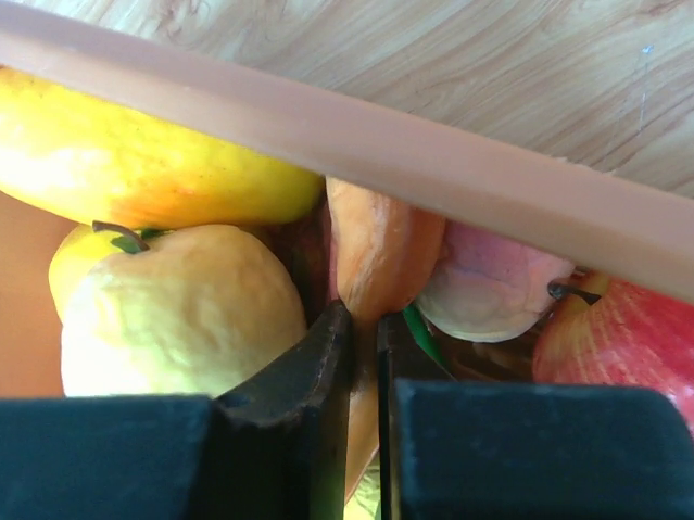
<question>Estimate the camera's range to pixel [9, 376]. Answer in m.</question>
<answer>The depth is 0.234 metres.</answer>
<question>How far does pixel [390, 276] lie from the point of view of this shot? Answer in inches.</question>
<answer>Somewhere near 4.8 inches.</answer>
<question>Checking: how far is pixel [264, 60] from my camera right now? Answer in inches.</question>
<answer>It's 8.7 inches away.</answer>
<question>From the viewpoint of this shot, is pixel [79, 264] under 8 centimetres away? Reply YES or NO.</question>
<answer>NO</answer>
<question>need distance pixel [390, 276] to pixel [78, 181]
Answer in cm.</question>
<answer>Just about 9.6 centimetres.</answer>
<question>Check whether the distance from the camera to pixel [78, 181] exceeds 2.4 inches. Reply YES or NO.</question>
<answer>YES</answer>
